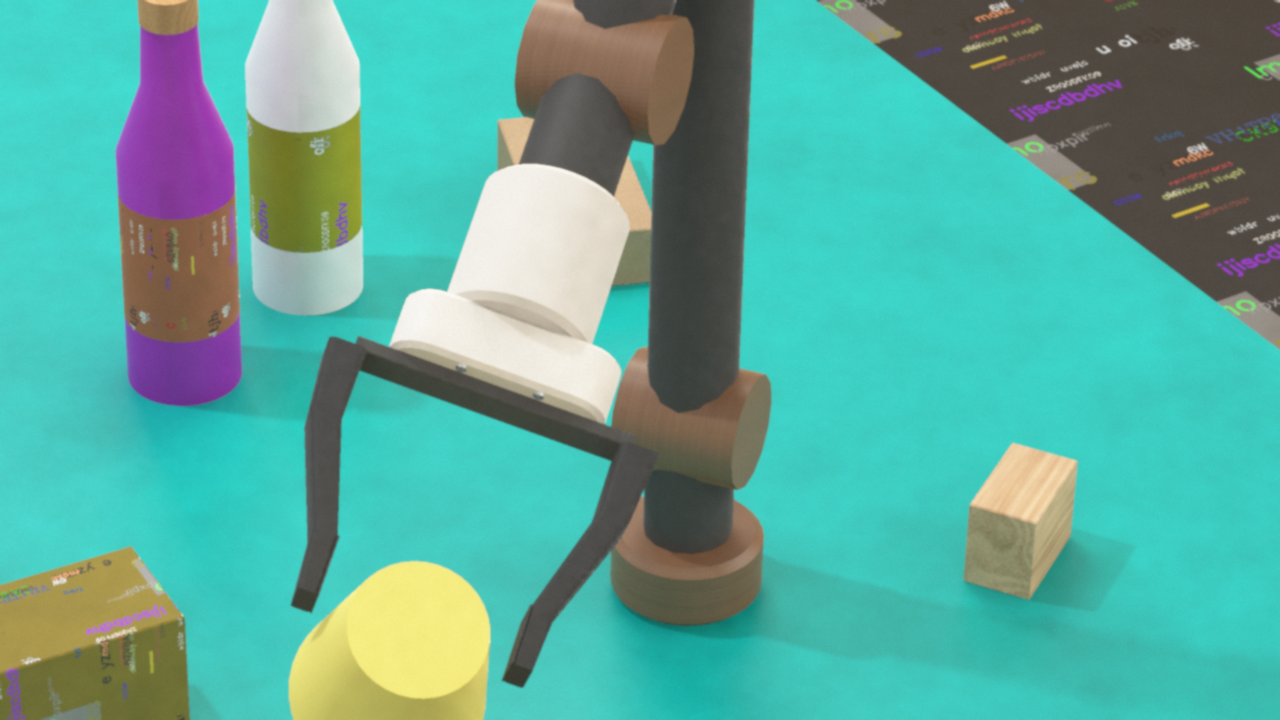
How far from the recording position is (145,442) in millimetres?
2209

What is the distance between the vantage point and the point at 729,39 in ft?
6.310

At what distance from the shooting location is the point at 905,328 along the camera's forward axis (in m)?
2.312

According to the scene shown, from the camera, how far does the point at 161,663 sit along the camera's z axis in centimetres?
198.0

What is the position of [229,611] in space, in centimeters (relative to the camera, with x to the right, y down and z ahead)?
(-20.0, 12.3, 209.3)

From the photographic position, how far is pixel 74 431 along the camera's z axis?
2216mm

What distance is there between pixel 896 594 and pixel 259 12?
0.669m

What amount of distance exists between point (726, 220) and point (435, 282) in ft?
1.287

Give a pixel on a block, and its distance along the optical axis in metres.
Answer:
[1020, 521], 2.091 metres

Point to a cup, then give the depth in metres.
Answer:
(397, 651), 1.696 metres

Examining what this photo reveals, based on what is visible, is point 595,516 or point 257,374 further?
point 257,374

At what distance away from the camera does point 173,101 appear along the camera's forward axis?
2.149 meters

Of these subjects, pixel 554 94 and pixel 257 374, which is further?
pixel 257 374

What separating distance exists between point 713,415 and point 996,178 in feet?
1.515

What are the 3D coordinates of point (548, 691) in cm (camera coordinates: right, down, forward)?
(-4.4, 15.8, 204.7)

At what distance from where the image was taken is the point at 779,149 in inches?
96.95

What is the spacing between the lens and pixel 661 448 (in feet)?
6.701

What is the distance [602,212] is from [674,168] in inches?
6.34

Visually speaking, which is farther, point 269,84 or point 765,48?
point 765,48
